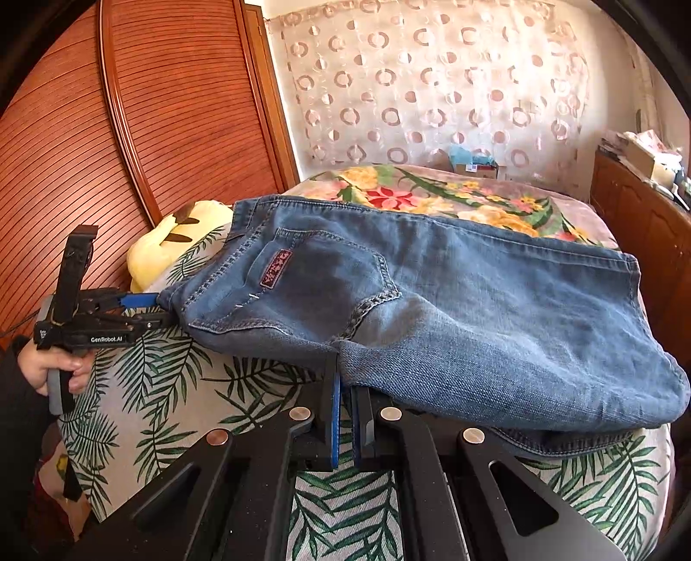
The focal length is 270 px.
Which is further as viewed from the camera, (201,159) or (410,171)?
(410,171)

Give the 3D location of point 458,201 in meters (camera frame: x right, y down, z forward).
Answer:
(0.472, -0.411, 1.047)

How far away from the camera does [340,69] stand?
154.6cm

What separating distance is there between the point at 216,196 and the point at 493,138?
1732 millimetres

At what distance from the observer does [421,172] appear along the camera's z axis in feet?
4.282

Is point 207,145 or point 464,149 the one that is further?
point 464,149

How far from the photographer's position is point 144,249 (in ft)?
1.901

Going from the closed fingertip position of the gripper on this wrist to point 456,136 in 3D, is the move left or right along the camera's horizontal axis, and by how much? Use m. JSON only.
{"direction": "right", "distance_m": 0.785}

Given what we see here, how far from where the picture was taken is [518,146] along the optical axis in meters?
1.432

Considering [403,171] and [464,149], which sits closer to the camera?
[403,171]

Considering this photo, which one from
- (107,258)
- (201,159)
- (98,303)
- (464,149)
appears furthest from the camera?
(464,149)

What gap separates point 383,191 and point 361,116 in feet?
3.470

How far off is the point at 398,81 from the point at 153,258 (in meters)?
1.855

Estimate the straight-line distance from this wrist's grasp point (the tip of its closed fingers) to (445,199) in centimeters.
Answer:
112.5

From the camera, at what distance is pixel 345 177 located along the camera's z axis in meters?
1.305

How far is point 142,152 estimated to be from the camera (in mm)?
655

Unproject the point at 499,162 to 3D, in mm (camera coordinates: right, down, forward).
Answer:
(1075, -955, 1568)

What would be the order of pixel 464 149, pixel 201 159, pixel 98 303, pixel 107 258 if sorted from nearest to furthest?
1. pixel 98 303
2. pixel 107 258
3. pixel 201 159
4. pixel 464 149

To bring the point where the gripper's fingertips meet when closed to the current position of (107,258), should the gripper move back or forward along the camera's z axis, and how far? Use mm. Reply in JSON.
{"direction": "forward", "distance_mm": 465}

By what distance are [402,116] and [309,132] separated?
77.0 centimetres

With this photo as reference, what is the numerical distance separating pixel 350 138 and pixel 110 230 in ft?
6.044

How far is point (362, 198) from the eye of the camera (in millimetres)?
1126

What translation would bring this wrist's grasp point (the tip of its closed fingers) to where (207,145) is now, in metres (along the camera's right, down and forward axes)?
(-0.521, -0.646, 0.772)

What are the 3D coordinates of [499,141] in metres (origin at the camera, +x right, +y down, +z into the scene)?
(1.058, -1.082, 1.483)

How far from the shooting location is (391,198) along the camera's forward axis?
1116mm

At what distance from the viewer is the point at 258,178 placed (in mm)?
1202

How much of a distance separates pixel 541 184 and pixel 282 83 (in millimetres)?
2098
